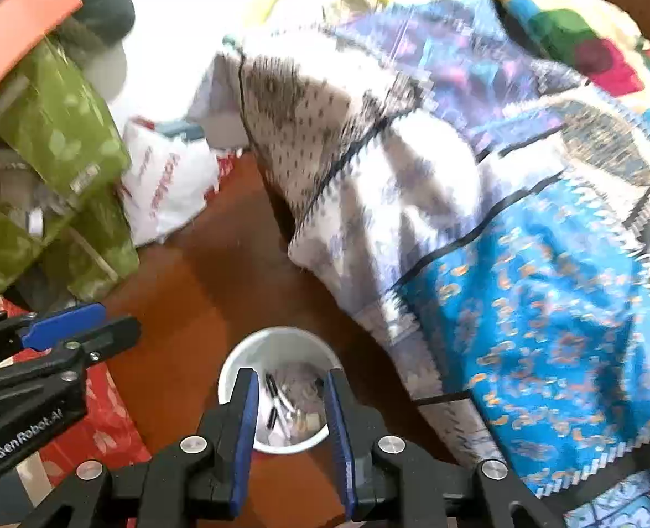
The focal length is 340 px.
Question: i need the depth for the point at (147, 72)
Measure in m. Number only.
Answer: 0.749

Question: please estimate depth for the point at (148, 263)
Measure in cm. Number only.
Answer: 77.7

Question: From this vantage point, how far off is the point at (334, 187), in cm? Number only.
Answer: 28.3

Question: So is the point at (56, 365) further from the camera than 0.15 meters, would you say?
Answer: no

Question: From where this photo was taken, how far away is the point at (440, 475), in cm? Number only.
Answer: 6.8

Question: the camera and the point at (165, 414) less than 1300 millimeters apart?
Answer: yes

